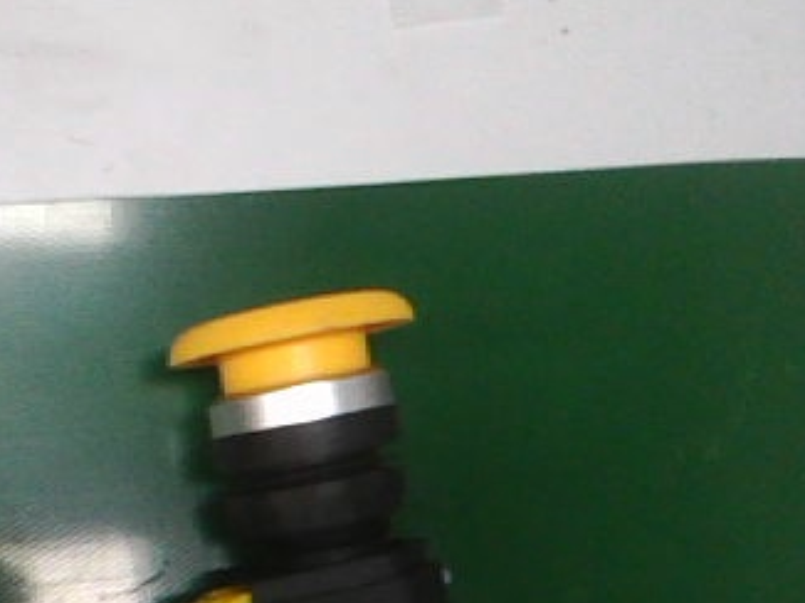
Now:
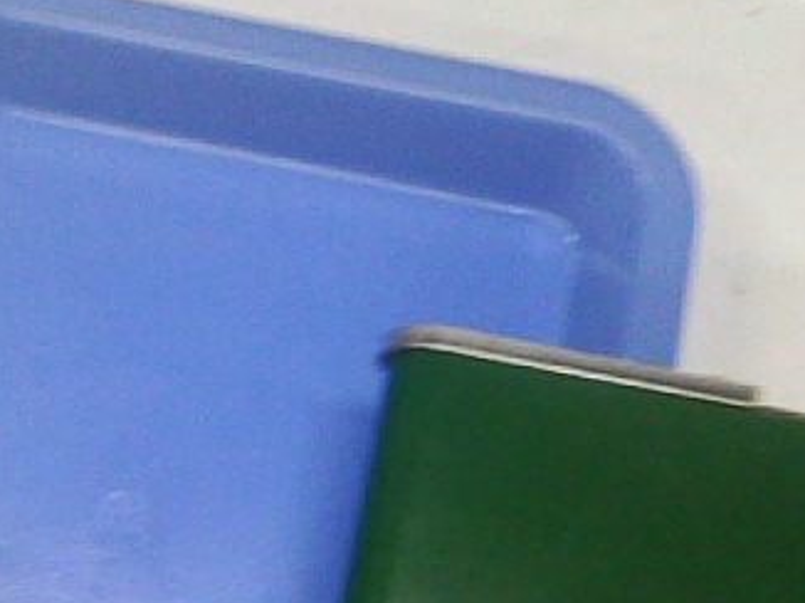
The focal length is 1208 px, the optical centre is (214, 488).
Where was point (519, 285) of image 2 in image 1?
out of view
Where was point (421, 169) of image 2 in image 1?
out of view
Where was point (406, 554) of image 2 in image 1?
out of view
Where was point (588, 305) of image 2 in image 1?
out of view
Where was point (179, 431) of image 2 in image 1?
out of view
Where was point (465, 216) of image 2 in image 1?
out of view
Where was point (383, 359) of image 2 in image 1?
out of view
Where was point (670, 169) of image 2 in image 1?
out of view
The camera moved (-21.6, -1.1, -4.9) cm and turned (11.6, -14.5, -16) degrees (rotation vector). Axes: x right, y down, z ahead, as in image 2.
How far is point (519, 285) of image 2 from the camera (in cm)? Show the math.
Match in image 1: out of view, so can't triangulate
Depth: about 33.8 cm
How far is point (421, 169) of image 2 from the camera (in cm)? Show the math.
Match in image 1: out of view, so can't triangulate
Depth: about 34.2 cm
